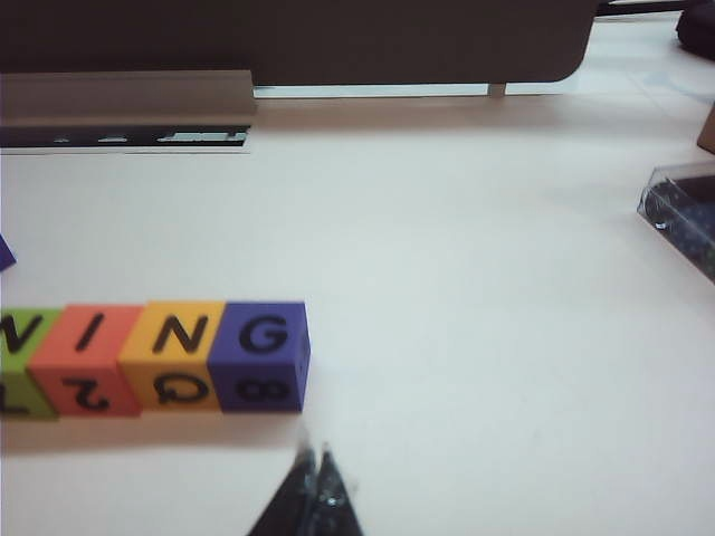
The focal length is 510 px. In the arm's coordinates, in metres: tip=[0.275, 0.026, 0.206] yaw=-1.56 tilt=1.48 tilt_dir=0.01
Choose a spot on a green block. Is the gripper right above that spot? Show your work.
Green block: pixel (24, 326)
Where the gripper would land: below the image
Offset right in the image ≈ -0.204 m
Offset up in the image ≈ 0.167 m
Image right, in the arm's axes = (cos(yaw), sin(yaw)) = (cos(-1.56), sin(-1.56)) = (0.011, -1.000)
Image up, in the arm's axes = (-sin(yaw), cos(yaw)) = (1.000, 0.011)
Move = offset right · image right + offset up · image up = -0.204 · (0.011, -1.000) + 0.167 · (1.000, 0.011) = (0.165, 0.206) m
New position = tip + move = (0.275, 0.026) + (0.165, 0.206) = (0.440, 0.232) m
Distance to move = √(0.165² + 0.206²) = 0.264 m
Lined up (within 0.02 m)? 0.264 ≥ 0.02, so no
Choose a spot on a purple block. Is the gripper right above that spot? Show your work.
Purple block: pixel (259, 357)
Where the gripper would land: below the image
Offset right in the image ≈ -0.056 m
Offset up in the image ≈ 0.145 m
Image right, in the arm's axes = (cos(yaw), sin(yaw)) = (cos(-1.56), sin(-1.56)) = (0.011, -1.000)
Image up, in the arm's axes = (-sin(yaw), cos(yaw)) = (1.000, 0.011)
Move = offset right · image right + offset up · image up = -0.056 · (0.011, -1.000) + 0.145 · (1.000, 0.011) = (0.144, 0.058) m
New position = tip + move = (0.275, 0.026) + (0.144, 0.058) = (0.419, 0.084) m
Distance to move = √(0.144² + 0.058²) = 0.155 m
Lined up (within 0.02 m)? 0.155 ≥ 0.02, so no
